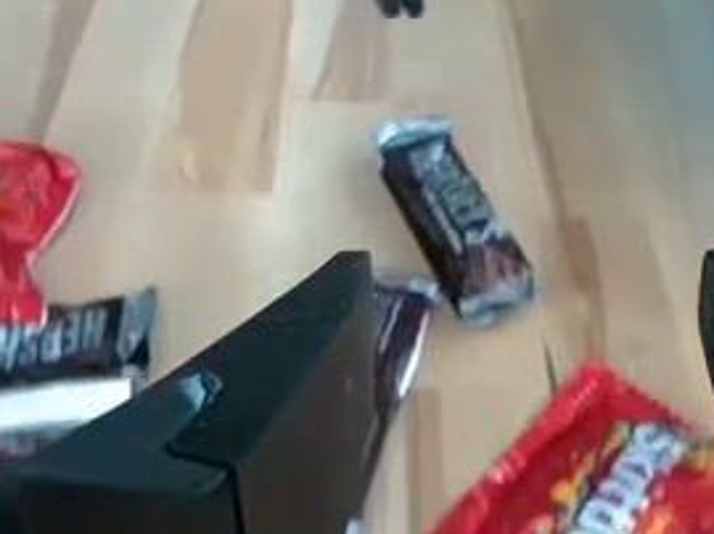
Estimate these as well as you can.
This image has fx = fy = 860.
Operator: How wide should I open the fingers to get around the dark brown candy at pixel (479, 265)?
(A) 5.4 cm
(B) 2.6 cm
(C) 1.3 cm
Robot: B
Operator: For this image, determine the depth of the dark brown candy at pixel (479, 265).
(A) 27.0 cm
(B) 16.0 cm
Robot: A
